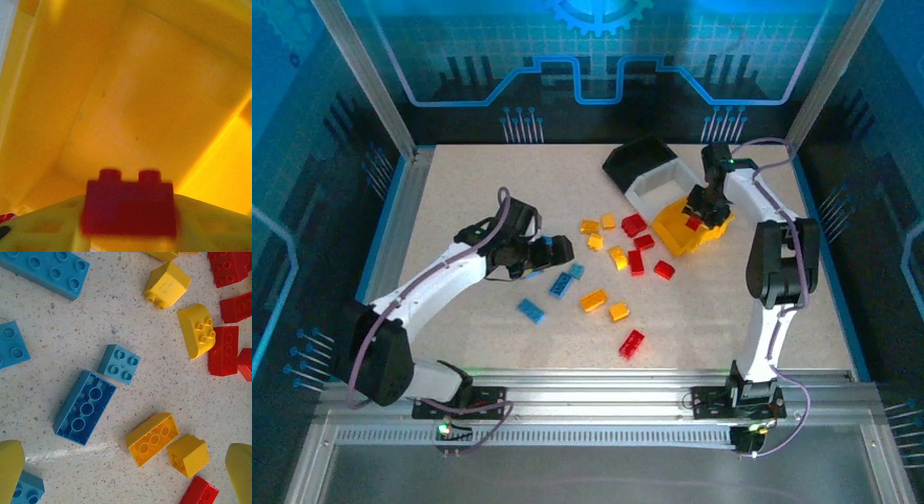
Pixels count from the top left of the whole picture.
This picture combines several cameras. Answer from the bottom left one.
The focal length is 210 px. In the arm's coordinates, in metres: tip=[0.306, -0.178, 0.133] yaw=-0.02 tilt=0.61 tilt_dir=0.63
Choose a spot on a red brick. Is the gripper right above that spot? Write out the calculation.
Red brick: at (199, 493)
Spot straight below the gripper: (68, 403)
Gap right in the image: about 0.172 m
Gap up in the image: about -0.147 m
Image right, in the arm's axes = (cos(yaw), sin(yaw)) = (cos(-0.02), sin(-0.02)) = (1.000, -0.020)
Image up, in the arm's axes = (-sin(yaw), cos(yaw)) = (0.020, 1.000)
Move = gap right * image right + gap up * image up = 0.172 * (1.000, -0.020) + (-0.147) * (0.020, 1.000) = (0.169, -0.150) m
Goal = tip + move = (0.306, -0.178) + (0.169, -0.150) = (0.475, -0.328) m
Length of the move = sqrt(0.169^2 + (-0.150)^2) = 0.226 m
Lined up (within 0.02 m)? 0.226 >= 0.02, so no
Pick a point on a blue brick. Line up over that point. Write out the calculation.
Blue brick: at (31, 491)
Spot straight below the gripper: (68, 403)
Gap right in the image: about -0.037 m
Gap up in the image: about -0.075 m
Image right, in the arm's axes = (cos(yaw), sin(yaw)) = (cos(-0.02), sin(-0.02)) = (1.000, -0.020)
Image up, in the arm's axes = (-sin(yaw), cos(yaw)) = (0.020, 1.000)
Move = gap right * image right + gap up * image up = -0.037 * (1.000, -0.020) + (-0.075) * (0.020, 1.000) = (-0.038, -0.074) m
Goal = tip + move = (0.306, -0.178) + (-0.038, -0.074) = (0.268, -0.252) m
Length of the move = sqrt((-0.038)^2 + (-0.074)^2) = 0.083 m
Lined up already (within 0.02 m)? 0.083 >= 0.02, so no
